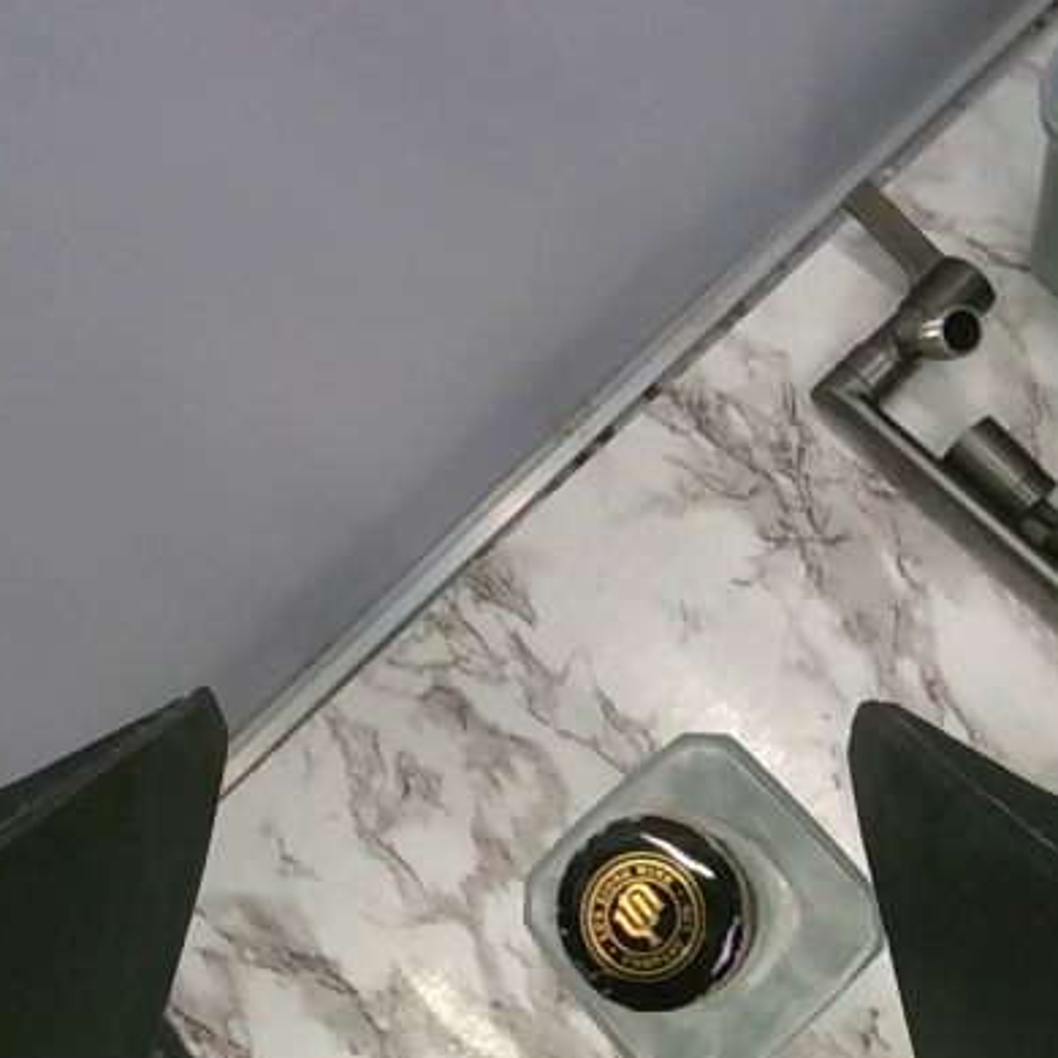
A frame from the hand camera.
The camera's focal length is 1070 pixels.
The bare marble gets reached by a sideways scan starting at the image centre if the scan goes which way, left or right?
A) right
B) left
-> A
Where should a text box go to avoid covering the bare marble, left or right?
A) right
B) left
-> B
